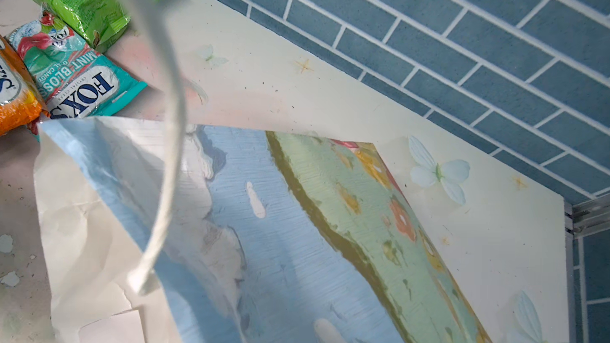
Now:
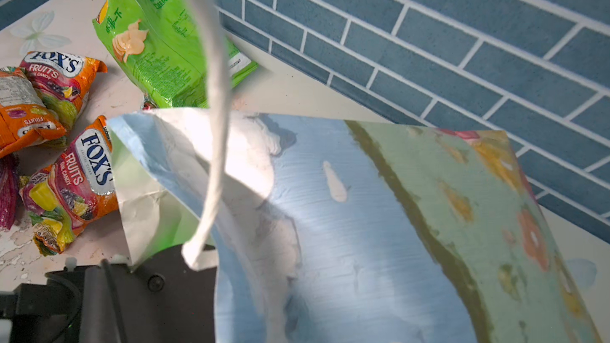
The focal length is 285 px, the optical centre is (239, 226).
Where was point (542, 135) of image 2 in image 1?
[426, 54]
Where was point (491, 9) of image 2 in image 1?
out of view
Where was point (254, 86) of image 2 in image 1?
[172, 10]
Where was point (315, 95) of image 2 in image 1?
[235, 25]
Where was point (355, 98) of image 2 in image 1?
[273, 31]
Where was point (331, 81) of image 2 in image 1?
[250, 13]
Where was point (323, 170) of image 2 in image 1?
moved
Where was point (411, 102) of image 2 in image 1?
[324, 32]
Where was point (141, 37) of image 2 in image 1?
out of view
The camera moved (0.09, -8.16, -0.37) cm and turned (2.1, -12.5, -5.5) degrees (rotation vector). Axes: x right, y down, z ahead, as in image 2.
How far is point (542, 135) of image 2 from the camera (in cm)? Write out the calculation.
In image 1: (426, 54)
Lens distortion: small, but non-square pixels can throw off triangulation
Depth by eye ≈ 35.1 cm
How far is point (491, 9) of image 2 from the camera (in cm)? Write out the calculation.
In image 1: out of view, so can't triangulate
Depth by eye ≈ 30.5 cm
